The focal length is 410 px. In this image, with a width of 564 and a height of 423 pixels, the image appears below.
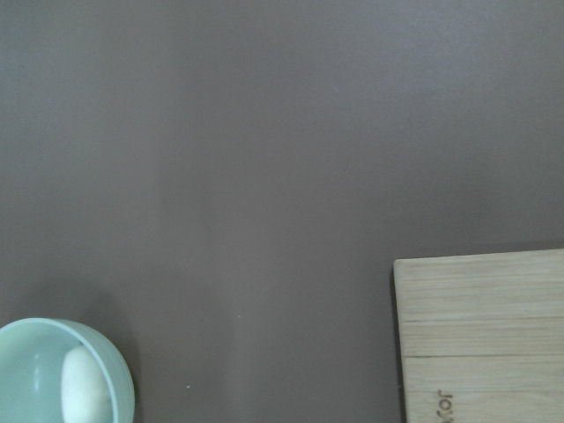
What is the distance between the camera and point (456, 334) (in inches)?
10.71

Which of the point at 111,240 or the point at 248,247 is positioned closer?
the point at 248,247

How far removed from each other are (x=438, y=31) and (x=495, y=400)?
0.26m

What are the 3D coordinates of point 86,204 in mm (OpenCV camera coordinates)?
(-171, -5, 355)

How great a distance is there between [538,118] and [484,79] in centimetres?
4.5

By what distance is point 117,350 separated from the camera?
0.30 meters

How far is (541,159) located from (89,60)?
0.38 meters

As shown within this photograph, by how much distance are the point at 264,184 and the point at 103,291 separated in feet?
0.54

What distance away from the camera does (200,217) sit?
330 millimetres

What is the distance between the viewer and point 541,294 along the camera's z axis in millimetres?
262

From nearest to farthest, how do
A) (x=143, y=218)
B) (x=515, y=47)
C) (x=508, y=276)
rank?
(x=508, y=276) < (x=515, y=47) < (x=143, y=218)

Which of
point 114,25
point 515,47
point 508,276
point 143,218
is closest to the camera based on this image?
point 508,276

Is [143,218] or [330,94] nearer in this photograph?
[330,94]

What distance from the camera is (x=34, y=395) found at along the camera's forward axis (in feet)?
1.08

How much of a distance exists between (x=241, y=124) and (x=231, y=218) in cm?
7.6

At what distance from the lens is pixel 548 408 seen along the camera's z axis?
25.5 cm

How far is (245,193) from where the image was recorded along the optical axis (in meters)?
0.32

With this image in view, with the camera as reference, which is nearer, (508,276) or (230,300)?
(508,276)

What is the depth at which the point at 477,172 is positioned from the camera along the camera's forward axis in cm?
28.8

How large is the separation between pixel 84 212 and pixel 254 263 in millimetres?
160

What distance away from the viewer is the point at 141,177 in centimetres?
34.5

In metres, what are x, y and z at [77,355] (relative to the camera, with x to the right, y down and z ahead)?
(-0.147, 0.104, 0.291)

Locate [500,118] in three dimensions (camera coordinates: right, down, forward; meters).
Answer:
(0.154, -0.065, 0.288)
